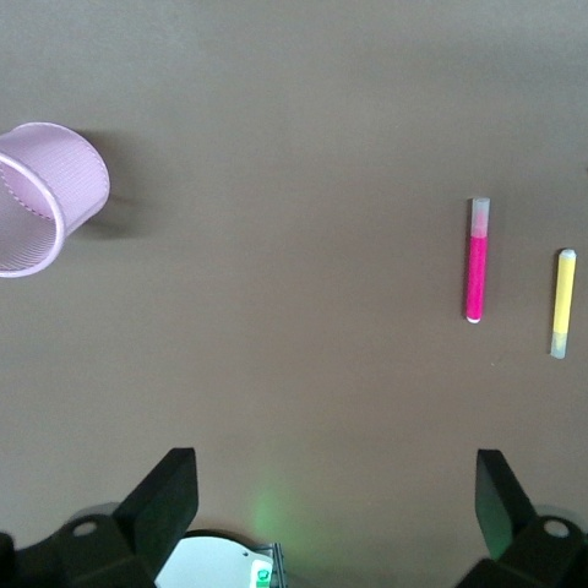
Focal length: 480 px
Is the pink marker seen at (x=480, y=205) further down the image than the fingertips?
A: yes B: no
B
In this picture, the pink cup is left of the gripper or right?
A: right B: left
B
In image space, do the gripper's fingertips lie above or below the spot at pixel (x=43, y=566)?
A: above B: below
A
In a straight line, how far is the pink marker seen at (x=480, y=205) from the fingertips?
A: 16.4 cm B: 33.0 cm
B
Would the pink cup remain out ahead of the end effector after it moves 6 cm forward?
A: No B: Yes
B
